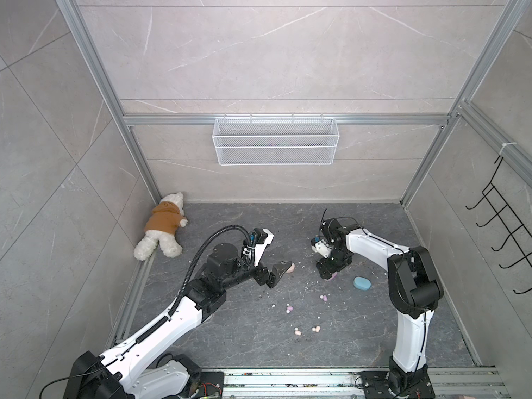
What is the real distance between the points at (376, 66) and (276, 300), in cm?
84.4
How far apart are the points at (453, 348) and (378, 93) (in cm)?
87.9
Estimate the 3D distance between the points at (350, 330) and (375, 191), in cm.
67.4
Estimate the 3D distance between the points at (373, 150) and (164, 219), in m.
0.910
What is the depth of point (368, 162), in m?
1.099
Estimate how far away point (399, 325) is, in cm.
61.6
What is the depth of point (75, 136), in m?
0.739
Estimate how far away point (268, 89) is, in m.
0.867
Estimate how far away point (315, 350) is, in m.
0.816
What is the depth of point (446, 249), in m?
0.995
